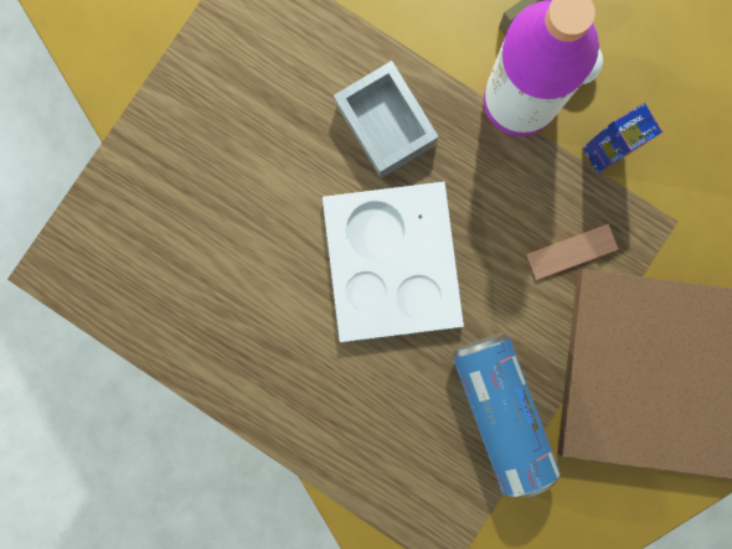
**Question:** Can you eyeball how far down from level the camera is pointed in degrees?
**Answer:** 86

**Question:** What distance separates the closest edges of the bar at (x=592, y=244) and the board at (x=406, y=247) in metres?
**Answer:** 0.067

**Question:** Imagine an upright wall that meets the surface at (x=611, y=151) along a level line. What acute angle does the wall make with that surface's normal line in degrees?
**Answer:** 90

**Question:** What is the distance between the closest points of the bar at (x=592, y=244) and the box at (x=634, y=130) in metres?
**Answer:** 0.049

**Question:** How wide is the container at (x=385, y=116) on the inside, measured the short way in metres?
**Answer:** 0.045

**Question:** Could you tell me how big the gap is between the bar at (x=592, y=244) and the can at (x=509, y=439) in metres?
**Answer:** 0.061

